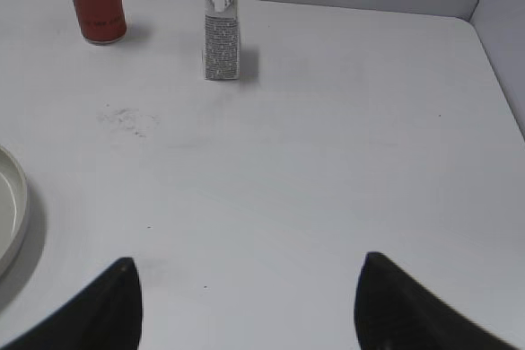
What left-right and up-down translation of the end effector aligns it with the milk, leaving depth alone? Left 0.023 meters, then up 0.030 meters
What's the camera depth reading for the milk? 0.481 meters
